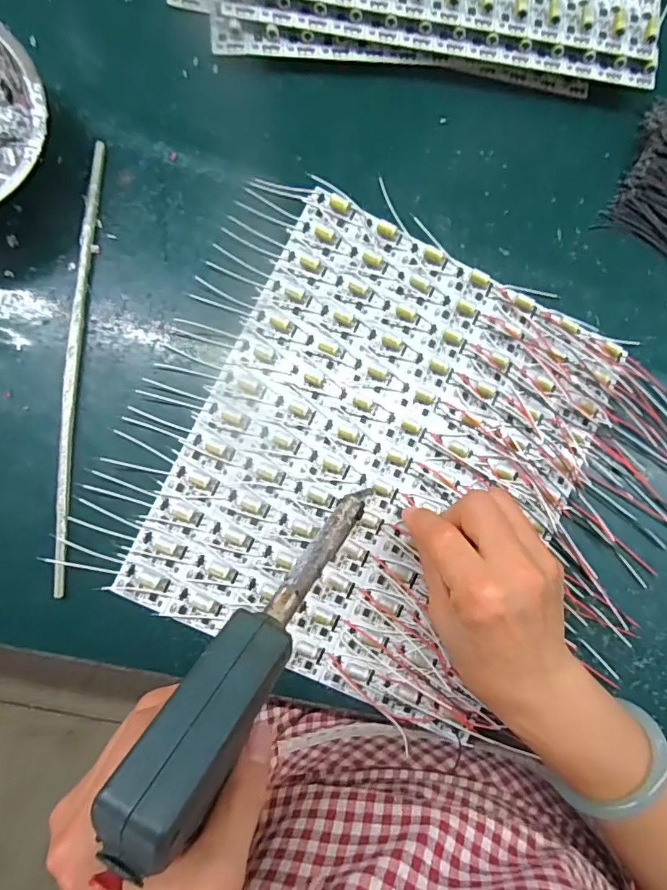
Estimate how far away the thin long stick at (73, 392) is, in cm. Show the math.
Endpoints: (96, 140), (55, 593)
True span ≈ 27.6 cm
Span in the image = sqrt((96 - 55)^2 + (593 - 140)^2) = 455 px
Focal length ≈ 480 px
Depth = focal length * true span / span in the image = 480 * 27.6 / 455 = 29.1 cm
